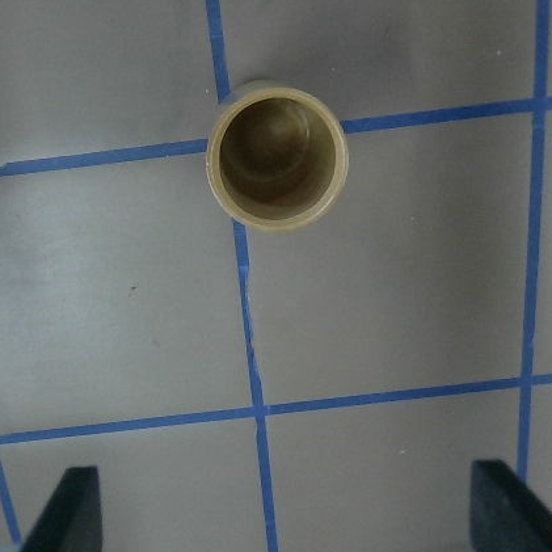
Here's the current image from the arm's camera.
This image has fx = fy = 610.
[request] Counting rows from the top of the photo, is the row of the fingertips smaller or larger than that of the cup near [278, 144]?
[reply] larger
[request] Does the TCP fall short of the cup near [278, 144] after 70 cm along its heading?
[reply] no
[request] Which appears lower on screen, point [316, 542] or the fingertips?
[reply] point [316, 542]
